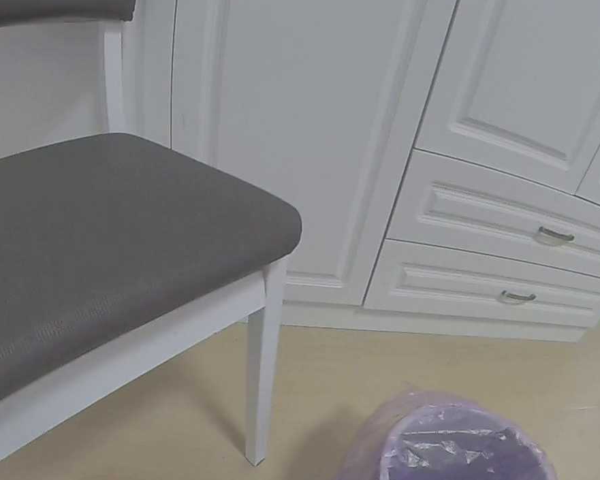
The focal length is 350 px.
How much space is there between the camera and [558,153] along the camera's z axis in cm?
60.7

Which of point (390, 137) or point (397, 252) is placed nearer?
point (390, 137)

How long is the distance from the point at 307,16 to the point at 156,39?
0.720 ft

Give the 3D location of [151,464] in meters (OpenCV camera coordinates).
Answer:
(-0.254, 0.349, 0.477)

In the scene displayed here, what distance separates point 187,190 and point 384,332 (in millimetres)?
659

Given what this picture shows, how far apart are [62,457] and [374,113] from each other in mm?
770

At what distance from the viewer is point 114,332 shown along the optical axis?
19.0cm

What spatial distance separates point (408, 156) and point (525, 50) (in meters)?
0.279

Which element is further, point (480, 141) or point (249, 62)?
point (480, 141)

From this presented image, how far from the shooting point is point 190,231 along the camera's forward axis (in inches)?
10.32

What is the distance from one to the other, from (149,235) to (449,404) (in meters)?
0.378

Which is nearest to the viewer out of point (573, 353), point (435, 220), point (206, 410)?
point (206, 410)

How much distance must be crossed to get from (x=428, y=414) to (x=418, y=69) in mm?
514

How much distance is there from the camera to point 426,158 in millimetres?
615

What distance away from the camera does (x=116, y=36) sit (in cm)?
45.4

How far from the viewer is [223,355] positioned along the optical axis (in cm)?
71.2

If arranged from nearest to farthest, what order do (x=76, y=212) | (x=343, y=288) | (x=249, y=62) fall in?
(x=76, y=212) → (x=249, y=62) → (x=343, y=288)

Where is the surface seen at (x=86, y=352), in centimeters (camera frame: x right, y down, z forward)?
(-12.4, 5.8, 18.1)

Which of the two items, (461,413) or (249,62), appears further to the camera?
(249,62)

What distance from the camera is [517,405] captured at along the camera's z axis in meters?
0.669

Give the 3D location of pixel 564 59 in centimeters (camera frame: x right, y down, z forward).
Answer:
(45.1, -35.2, 51.8)

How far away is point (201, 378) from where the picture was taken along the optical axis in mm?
648

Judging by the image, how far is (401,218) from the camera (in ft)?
2.209
